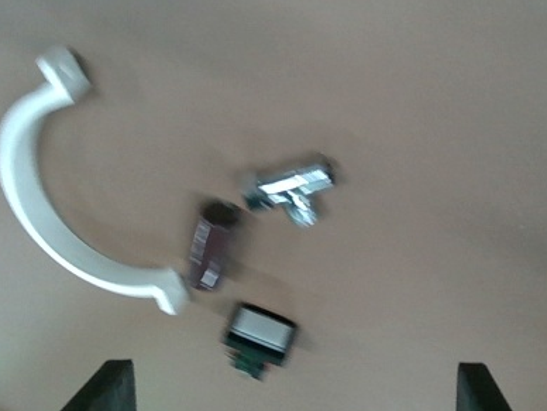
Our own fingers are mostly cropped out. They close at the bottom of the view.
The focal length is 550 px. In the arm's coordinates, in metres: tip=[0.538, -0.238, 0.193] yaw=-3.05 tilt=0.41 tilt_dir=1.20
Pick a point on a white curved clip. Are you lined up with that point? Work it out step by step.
White curved clip: pixel (40, 197)
Going straight down, the gripper lands at: (372, 145)
Gap right in the picture: about -0.248 m
Gap up in the picture: about -0.053 m
Picture right, in the arm's axes = (cos(yaw), sin(yaw)) = (cos(-3.05), sin(-3.05)) = (-0.996, -0.091)
Picture up, in the arm's axes = (-sin(yaw), cos(yaw)) = (0.091, -0.996)
Move = gap right * picture right + gap up * picture up = -0.248 * (-0.996, -0.091) + (-0.053) * (0.091, -0.996) = (0.242, 0.075) m
Goal = tip + move = (0.538, -0.238) + (0.242, 0.075) = (0.780, -0.163) m
Distance to move = sqrt(0.242^2 + 0.075^2) = 0.253 m
Lined up (within 0.02 m)? 0.253 >= 0.02, so no
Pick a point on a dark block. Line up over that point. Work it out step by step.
Dark block: pixel (210, 246)
Going straight down, the gripper lands at: (372, 145)
Gap right in the picture: about -0.108 m
Gap up in the picture: about -0.071 m
Picture right, in the arm's axes = (cos(yaw), sin(yaw)) = (cos(-3.05), sin(-3.05)) = (-0.996, -0.091)
Picture up, in the arm's axes = (-sin(yaw), cos(yaw)) = (0.091, -0.996)
Move = gap right * picture right + gap up * picture up = -0.108 * (-0.996, -0.091) + (-0.071) * (0.091, -0.996) = (0.101, 0.081) m
Goal = tip + move = (0.538, -0.238) + (0.101, 0.081) = (0.639, -0.157) m
Distance to move = sqrt(0.101^2 + 0.081^2) = 0.129 m
Lined up to begin with (within 0.02 m)? 0.129 >= 0.02, so no
